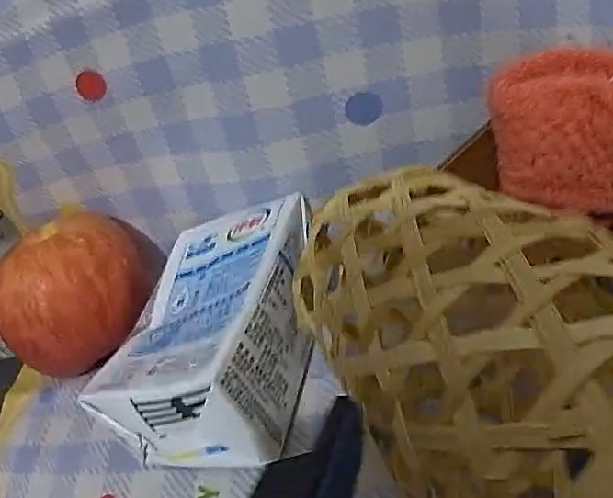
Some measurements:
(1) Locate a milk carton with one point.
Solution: (x=218, y=345)
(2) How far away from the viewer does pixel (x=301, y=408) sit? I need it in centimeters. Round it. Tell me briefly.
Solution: About 20 cm.
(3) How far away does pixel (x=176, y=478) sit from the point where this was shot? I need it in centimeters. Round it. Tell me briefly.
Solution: 19 cm from the camera.
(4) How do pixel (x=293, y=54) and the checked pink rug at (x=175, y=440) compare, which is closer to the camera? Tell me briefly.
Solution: I can't find the checked pink rug in this picture.
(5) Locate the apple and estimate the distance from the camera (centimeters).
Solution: (x=65, y=290), 23 cm
